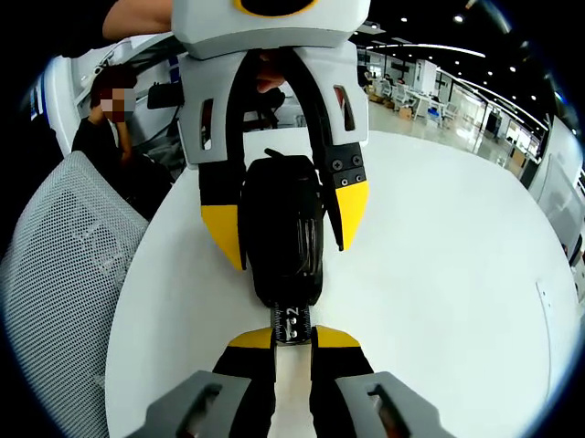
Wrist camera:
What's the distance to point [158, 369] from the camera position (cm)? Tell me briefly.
From where the picture was taken, point [158, 369] is about 9.6 cm away.
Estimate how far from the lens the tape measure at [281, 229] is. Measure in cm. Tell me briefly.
The z-distance from the camera to the tape measure at [281, 229] is 11.3 cm.
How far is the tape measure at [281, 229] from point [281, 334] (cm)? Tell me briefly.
From the tape measure at [281, 229] to point [281, 334] it is 6.7 cm.
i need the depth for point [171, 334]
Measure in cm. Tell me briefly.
Point [171, 334] appears at a camera distance of 11.9 cm.
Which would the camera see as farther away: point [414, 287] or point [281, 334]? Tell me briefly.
Of point [414, 287] and point [281, 334], the one sitting further away is point [414, 287].
